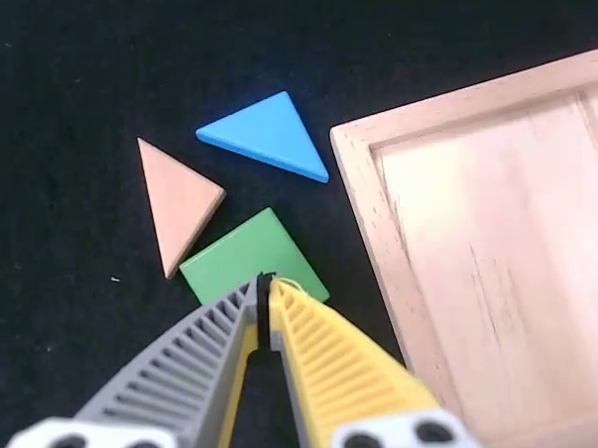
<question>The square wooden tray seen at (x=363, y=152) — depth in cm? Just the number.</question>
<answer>15</answer>
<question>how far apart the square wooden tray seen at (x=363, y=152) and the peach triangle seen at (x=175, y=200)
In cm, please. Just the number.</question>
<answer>6</answer>
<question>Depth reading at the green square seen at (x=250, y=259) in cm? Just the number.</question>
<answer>14</answer>
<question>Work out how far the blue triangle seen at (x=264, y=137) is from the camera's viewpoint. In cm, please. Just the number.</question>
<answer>15</answer>
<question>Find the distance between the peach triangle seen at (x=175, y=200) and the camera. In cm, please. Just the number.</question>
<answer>15</answer>
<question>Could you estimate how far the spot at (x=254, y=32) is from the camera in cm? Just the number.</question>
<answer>16</answer>
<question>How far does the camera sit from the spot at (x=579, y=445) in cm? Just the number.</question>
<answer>14</answer>
